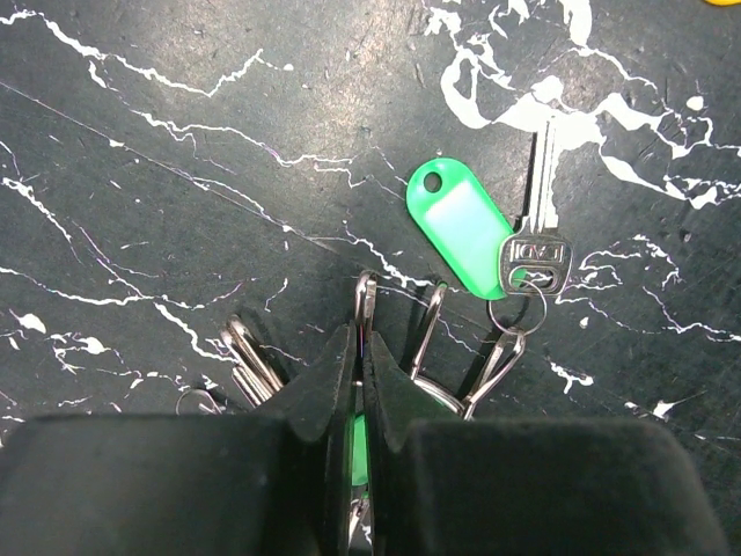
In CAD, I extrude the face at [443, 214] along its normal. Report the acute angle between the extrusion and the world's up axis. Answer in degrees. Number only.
3
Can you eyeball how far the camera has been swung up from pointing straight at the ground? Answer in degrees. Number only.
13
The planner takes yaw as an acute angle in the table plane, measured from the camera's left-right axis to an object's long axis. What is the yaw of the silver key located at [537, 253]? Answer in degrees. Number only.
86
